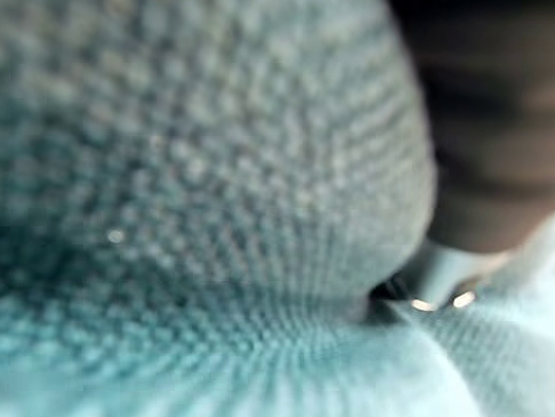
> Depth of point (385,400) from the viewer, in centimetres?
I'd estimate 7.2 cm.
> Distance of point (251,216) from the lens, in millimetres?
I'd estimate 57 mm.
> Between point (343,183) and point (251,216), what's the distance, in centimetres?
approx 1.6 cm
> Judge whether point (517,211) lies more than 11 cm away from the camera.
no
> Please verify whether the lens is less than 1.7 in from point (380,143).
no
